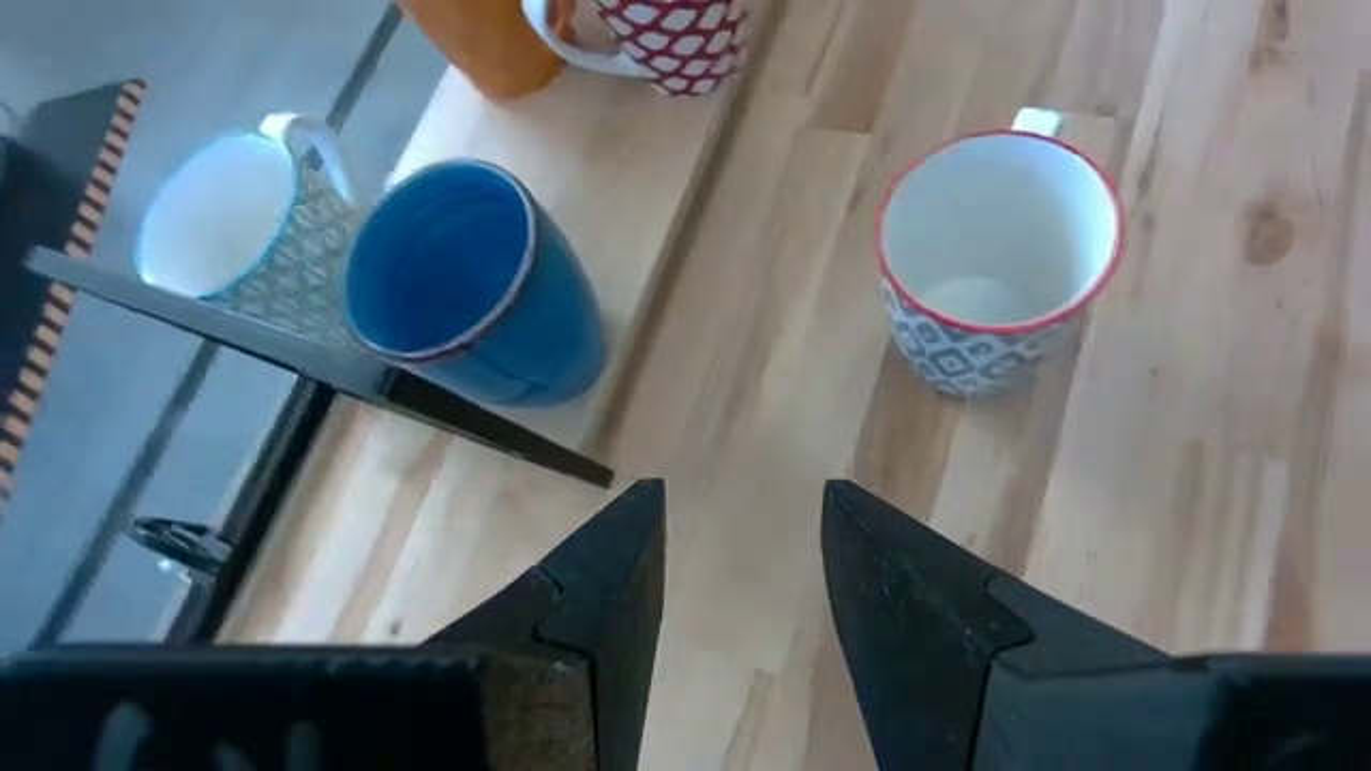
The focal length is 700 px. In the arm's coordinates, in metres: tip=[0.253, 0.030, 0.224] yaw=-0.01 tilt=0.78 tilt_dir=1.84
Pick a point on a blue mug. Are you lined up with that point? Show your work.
Blue mug: at (468, 296)
Going straight down, the gripper lands at: (853, 622)
Offset right in the image ≈ -0.156 m
Offset up in the image ≈ 0.140 m
Image right, in the arm's axes = (cos(yaw), sin(yaw)) = (cos(-0.01), sin(-0.01)) = (1.000, -0.010)
Image up, in the arm's axes = (-sin(yaw), cos(yaw)) = (0.010, 1.000)
Move = offset right × image right + offset up × image up = -0.156 × (1.000, -0.010) + 0.140 × (0.010, 1.000) = (-0.155, 0.142) m
New position = tip + move = (0.253, 0.030) + (-0.155, 0.142) = (0.098, 0.172) m
Distance to move = √((-0.155)² + 0.142²) = 0.210 m
Lined up (within 0.02 m)? 0.210 ≥ 0.02, so no
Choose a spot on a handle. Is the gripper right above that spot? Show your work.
Handle: at (603, 63)
Going straight down, the gripper lands at: (853, 622)
Offset right in the image ≈ -0.097 m
Offset up in the image ≈ 0.273 m
Image right, in the arm's axes = (cos(yaw), sin(yaw)) = (cos(-0.01), sin(-0.01)) = (1.000, -0.010)
Image up, in the arm's axes = (-sin(yaw), cos(yaw)) = (0.010, 1.000)
Move = offset right × image right + offset up × image up = -0.097 × (1.000, -0.010) + 0.273 × (0.010, 1.000) = (-0.094, 0.274) m
New position = tip + move = (0.253, 0.030) + (-0.094, 0.274) = (0.159, 0.304) m
Distance to move = √((-0.094)² + 0.274²) = 0.290 m
Lined up (within 0.02 m)? 0.290 ≥ 0.02, so no
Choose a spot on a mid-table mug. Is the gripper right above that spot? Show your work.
Mid-table mug: at (1001, 213)
Going straight down, the gripper lands at: (853, 622)
Offset right in the image ≈ 0.081 m
Offset up in the image ≈ 0.159 m
Image right, in the arm's axes = (cos(yaw), sin(yaw)) = (cos(-0.01), sin(-0.01)) = (1.000, -0.010)
Image up, in the arm's axes = (-sin(yaw), cos(yaw)) = (0.010, 1.000)
Move = offset right × image right + offset up × image up = 0.081 × (1.000, -0.010) + 0.159 × (0.010, 1.000) = (0.083, 0.158) m
New position = tip + move = (0.253, 0.030) + (0.083, 0.158) = (0.336, 0.188) m
Distance to move = √(0.083² + 0.158²) = 0.178 m
Lined up (within 0.02 m)? 0.178 ≥ 0.02, so no
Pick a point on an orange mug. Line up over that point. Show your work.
Orange mug: at (493, 65)
Going straight down, the gripper lands at: (853, 622)
Offset right in the image ≈ -0.168 m
Offset up in the image ≈ 0.300 m
Image right, in the arm's axes = (cos(yaw), sin(yaw)) = (cos(-0.01), sin(-0.01)) = (1.000, -0.010)
Image up, in the arm's axes = (-sin(yaw), cos(yaw)) = (0.010, 1.000)
Move = offset right × image right + offset up × image up = -0.168 × (1.000, -0.010) + 0.300 × (0.010, 1.000) = (-0.165, 0.302) m
New position = tip + move = (0.253, 0.030) + (-0.165, 0.302) = (0.088, 0.332) m
Distance to move = √((-0.165)² + 0.302²) = 0.344 m
Lined up before moving (within 0.02 m)? 0.344 ≥ 0.02, so no
